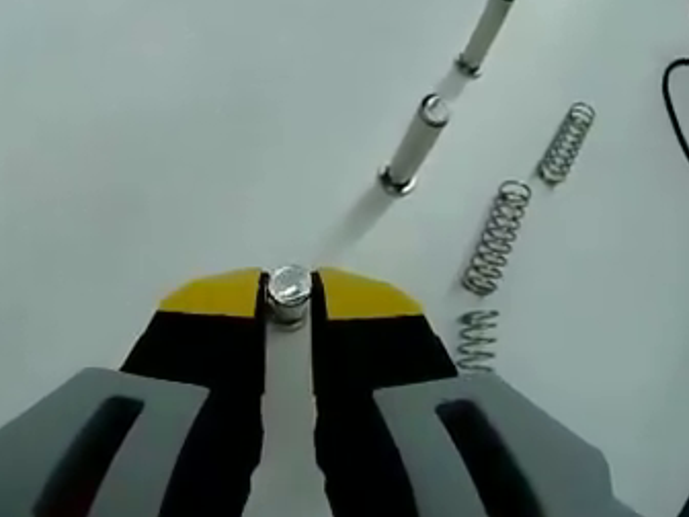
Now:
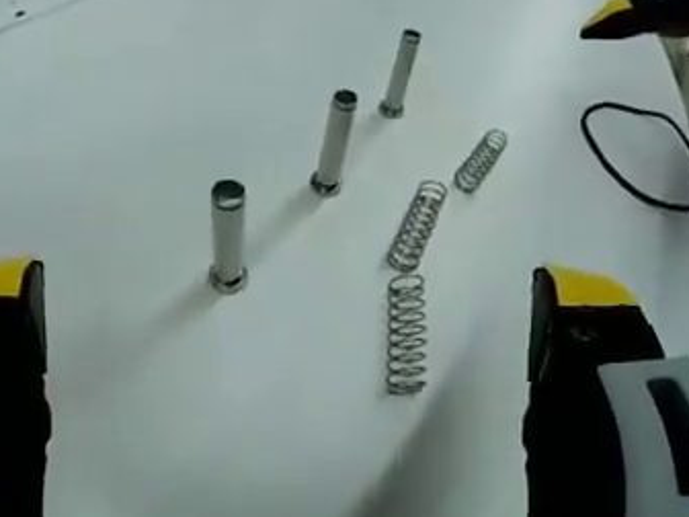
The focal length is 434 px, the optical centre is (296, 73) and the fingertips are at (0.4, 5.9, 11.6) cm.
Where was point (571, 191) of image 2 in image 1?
[652, 181]
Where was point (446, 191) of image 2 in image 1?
[529, 191]
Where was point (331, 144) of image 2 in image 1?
[410, 145]
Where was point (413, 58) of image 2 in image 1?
[502, 18]
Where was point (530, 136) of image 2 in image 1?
[614, 103]
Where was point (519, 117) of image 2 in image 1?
[603, 76]
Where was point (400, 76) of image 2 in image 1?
[484, 36]
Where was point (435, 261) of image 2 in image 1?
[514, 279]
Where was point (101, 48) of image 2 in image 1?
out of view
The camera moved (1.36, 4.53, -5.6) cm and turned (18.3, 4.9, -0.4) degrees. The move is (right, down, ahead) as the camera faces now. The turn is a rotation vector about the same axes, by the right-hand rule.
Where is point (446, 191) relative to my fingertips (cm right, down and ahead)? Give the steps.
In image 1: (529, 191)
Lens distortion: significant, but it mostly cancels in the depth
With the camera's turn undone = (529, 191) rotated by (-18.3, -4.9, 0.4) degrees = (513, 352)
Disparity in y = 352 - 191 = 161 px
Pixels from centre = 352 - 73 = 279 px
Depth = (focal length * move down - pixels from centre * move ahead) / disparity = (434 * 4.53 - 279 * (-5.6)) / 161 = (1966.02 - (-1562.4)) / 161 = 3528.42 / 161 = 21.9 cm
Right of the camera ~ 8.1 cm
Down from the camera ~ 6.4 cm
Offset = (right, down, depth) - fingertips = (8.1, 6.4, 21.9) - (0.4, 5.9, 11.6) = (7.7, 0.5, 10.3) cm
Is that point where the fingertips would close? no
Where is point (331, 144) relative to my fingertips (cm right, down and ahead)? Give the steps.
In image 1: (410, 145)
Lens distortion: small
With the camera's turn undone = (410, 145) rotated by (-18.3, -4.9, 0.4) degrees = (380, 299)
Disparity in y = 299 - 144 = 155 px
Pixels from centre = 299 - 73 = 226 px
Depth = (focal length * move down - pixels from centre * move ahead) / disparity = (434 * 4.53 - 226 * (-5.6)) / 155 = (1966.02 - (-1265.6)) / 155 = 3231.62 / 155 = 20.8 cm
Right of the camera = (x - centre x) * depth / focal length = (331 - 296) * 20.8 / 434 = 1.7 cm
Down from the camera = (y - centre y) * depth / focal length = (144 - 73) * 20.8 / 434 = 3.4 cm
Offset = (right, down, depth) - fingertips = (1.7, 3.4, 20.8) - (0.4, 5.9, 11.6) = (1.3, -2.5, 9.2) cm
Is that point where the fingertips would close? no
